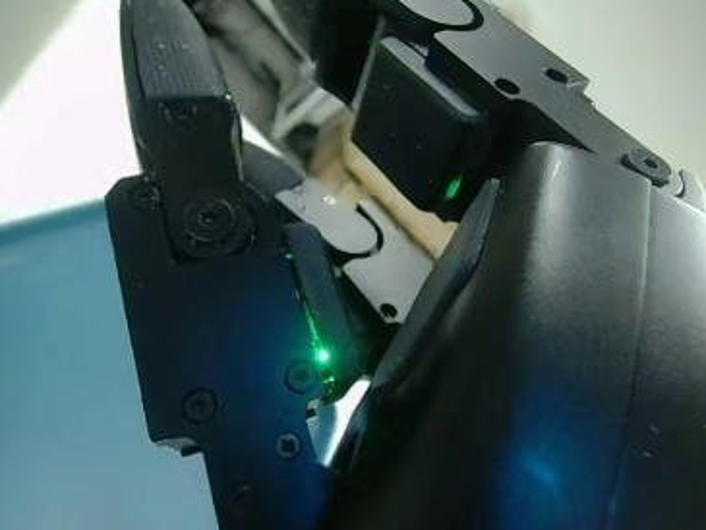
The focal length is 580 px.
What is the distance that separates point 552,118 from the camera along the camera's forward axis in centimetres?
8.8

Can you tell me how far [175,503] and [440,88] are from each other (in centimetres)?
19.5

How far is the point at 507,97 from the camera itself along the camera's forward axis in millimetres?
89

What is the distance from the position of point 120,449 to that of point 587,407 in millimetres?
206

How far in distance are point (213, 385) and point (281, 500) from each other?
1.6 centimetres

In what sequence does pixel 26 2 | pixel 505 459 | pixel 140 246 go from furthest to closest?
1. pixel 26 2
2. pixel 140 246
3. pixel 505 459

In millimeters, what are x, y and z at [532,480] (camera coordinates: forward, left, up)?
(52, -16, -20)

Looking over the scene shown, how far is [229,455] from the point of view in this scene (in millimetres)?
71

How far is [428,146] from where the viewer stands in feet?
0.314

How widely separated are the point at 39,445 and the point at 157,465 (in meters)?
0.047

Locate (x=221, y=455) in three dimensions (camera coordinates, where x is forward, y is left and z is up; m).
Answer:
(0.071, 0.016, -0.024)

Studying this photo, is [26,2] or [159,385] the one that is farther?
[26,2]

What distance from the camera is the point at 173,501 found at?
0.728ft

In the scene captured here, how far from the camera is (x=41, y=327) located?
0.741 ft

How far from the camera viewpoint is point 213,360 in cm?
7.4

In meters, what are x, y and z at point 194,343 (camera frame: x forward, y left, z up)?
(0.074, 0.020, -0.010)

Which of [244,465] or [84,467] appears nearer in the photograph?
[244,465]

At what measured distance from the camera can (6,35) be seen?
166 mm

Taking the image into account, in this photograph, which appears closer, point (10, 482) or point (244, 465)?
point (244, 465)

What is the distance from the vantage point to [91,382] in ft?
0.752

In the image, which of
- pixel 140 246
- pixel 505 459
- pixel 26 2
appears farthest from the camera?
pixel 26 2
